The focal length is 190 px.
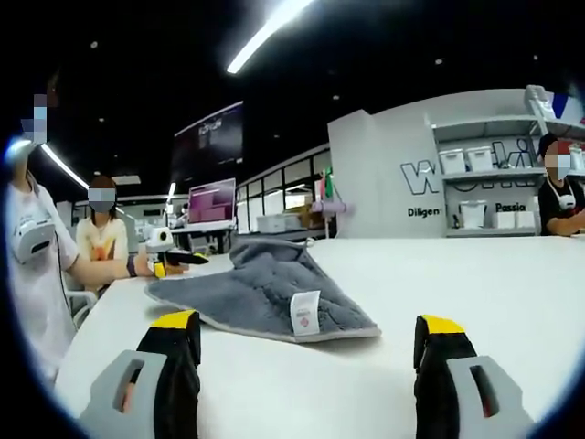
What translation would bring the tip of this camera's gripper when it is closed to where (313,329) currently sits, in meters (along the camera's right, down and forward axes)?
(-0.003, 0.038, 0.036)

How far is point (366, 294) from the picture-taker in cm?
28.9

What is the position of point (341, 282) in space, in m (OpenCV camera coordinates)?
(0.073, 0.102, 0.363)

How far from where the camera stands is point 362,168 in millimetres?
2759

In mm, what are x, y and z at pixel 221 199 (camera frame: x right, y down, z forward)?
(-443, -162, 971)

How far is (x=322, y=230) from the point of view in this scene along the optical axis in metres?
2.993

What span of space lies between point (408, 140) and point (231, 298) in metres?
2.973

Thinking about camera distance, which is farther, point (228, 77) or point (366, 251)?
point (228, 77)

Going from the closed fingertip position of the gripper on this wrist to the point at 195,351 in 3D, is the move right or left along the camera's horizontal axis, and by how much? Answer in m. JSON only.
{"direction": "left", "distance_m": 0.065}

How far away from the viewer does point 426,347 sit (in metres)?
0.066

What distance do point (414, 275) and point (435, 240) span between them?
505mm

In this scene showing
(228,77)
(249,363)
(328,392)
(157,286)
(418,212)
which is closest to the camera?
(328,392)

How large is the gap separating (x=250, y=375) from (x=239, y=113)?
3.410 ft

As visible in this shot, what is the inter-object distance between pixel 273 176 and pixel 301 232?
10.101 ft

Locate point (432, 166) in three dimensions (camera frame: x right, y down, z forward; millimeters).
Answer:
(1751, -854, 2103)

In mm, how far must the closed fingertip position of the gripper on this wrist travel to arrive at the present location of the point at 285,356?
69

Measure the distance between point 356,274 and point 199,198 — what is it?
0.985m

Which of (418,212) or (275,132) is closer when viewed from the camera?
(418,212)

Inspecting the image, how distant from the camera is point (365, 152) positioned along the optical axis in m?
2.708

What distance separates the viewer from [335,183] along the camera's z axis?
9.913 feet

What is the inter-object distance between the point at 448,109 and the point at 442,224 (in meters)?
1.687

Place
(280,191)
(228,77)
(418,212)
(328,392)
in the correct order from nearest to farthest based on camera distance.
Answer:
(328,392)
(228,77)
(418,212)
(280,191)

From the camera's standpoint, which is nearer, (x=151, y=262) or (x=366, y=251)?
(x=151, y=262)

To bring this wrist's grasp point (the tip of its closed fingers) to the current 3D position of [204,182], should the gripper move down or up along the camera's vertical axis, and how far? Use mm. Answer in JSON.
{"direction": "up", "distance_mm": 336}

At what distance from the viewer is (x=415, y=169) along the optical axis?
2290 millimetres

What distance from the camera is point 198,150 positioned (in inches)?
35.92

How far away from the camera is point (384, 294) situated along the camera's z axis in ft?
0.913
